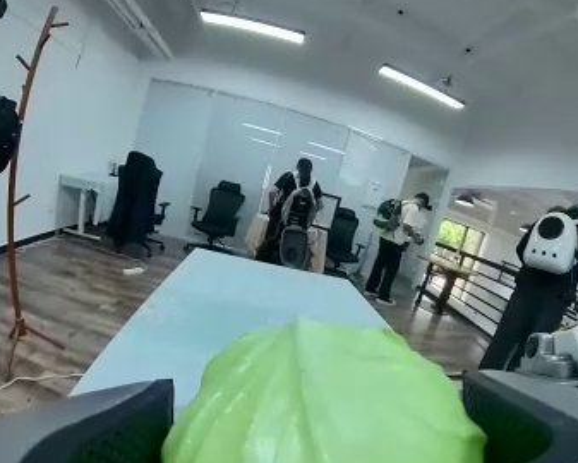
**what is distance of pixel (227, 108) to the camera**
3.853 m

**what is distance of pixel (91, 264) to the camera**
2.276 m

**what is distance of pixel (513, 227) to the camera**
3.304 m

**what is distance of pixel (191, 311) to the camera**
0.662 m

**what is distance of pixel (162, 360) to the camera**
0.450 m

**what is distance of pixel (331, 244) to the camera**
4.002 m

